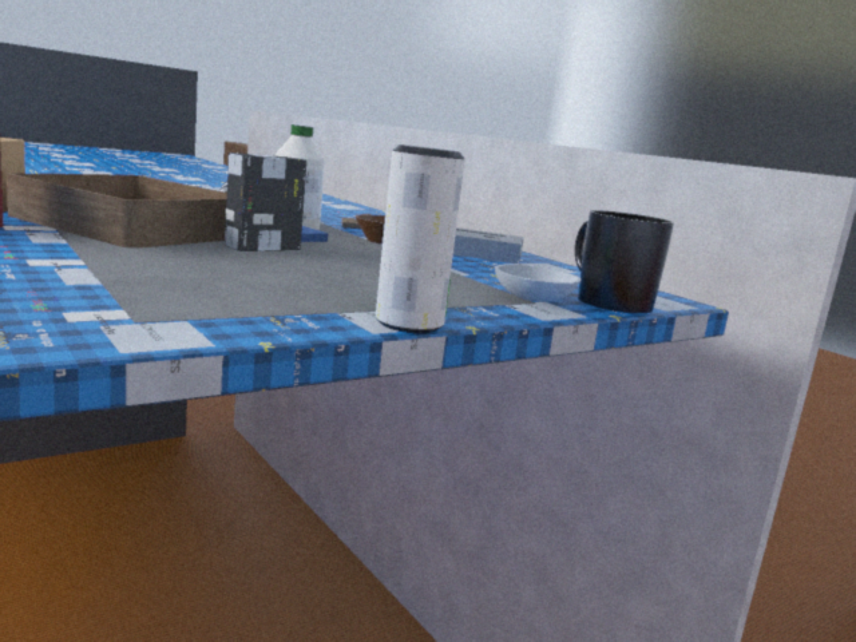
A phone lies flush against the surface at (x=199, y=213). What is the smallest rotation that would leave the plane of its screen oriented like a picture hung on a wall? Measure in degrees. 0°
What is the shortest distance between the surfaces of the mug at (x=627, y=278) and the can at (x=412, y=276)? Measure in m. 0.201 metres
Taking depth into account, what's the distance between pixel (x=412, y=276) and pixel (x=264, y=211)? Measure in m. 0.310 metres
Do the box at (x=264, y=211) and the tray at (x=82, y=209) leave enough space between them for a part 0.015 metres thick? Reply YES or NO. YES
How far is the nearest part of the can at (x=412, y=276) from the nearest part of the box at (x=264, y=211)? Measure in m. 0.260 metres
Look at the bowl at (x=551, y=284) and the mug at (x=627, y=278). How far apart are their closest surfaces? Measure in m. 0.007 metres
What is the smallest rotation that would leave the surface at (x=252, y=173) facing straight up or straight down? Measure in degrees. 90°
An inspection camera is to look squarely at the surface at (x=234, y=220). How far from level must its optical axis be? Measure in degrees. 0°
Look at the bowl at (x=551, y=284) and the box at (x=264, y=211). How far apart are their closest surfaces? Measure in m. 0.234 metres
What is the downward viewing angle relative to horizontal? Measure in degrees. 15°
